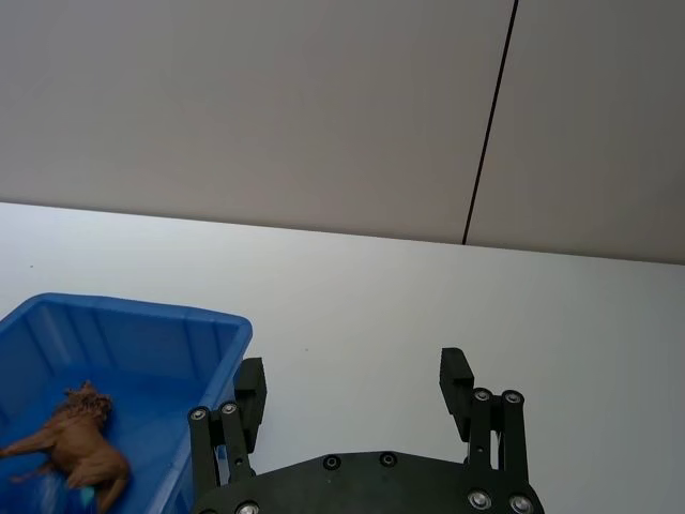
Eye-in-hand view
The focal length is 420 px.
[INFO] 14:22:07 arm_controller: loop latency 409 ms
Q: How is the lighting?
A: The lighting is soft and a bit dim, but the scene is easy to make out.
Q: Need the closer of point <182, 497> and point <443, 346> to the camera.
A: point <182, 497>
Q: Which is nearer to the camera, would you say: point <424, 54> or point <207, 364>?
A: point <207, 364>
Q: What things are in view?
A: Blue bin, brown lion figure, white table, black gripper, pale wall
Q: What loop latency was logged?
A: The logged loop latency was 409 ms.
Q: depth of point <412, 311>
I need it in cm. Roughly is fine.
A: 44
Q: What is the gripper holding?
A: Nothing, its jaws are open
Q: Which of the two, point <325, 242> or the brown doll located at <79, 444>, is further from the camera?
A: point <325, 242>
